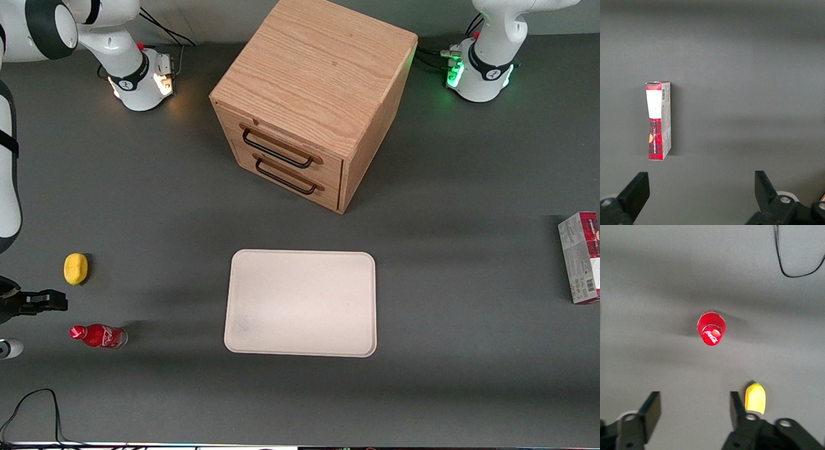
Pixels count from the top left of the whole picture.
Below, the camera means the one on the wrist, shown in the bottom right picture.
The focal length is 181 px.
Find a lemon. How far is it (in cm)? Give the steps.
Location: (755, 398)
Edges: (745, 397), (766, 399)
Size in the image = √((766 - 745)² + (399 - 397)²) = 21 px
Actual size ≈ 4.8 cm
Distance from the camera = focal length × actual size / size in the image = 181 × 4.8 / 21 = 41.4 cm
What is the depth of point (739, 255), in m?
0.395
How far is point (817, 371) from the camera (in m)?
0.447
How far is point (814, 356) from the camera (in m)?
0.438
